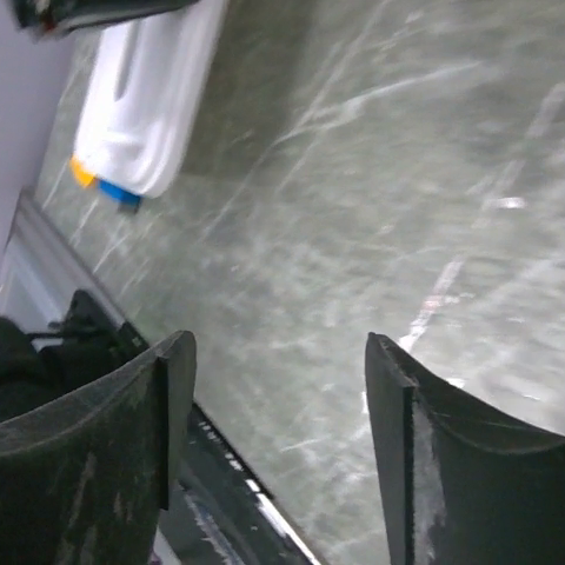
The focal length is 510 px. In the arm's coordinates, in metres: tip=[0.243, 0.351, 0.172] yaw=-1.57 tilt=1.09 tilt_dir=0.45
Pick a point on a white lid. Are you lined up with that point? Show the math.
White lid: pixel (157, 50)
Where the gripper would land if lowered straight down: (483, 327)
Gap right in the image ≈ -0.184 m
Gap up in the image ≈ 0.182 m
Image right, in the arm's axes = (cos(yaw), sin(yaw)) = (cos(-1.57), sin(-1.57)) = (0.001, -1.000)
Image up, in the arm's axes = (-sin(yaw), cos(yaw)) = (1.000, 0.001)
Move = gap right × image right + gap up × image up = -0.184 × (0.001, -1.000) + 0.182 × (1.000, 0.001) = (0.182, 0.184) m
Goal = tip + move = (0.243, 0.351) + (0.182, 0.184) = (0.425, 0.535) m
Distance to move = √(0.182² + 0.184²) = 0.259 m
Lined up (within 0.02 m)? 0.259 ≥ 0.02, so no
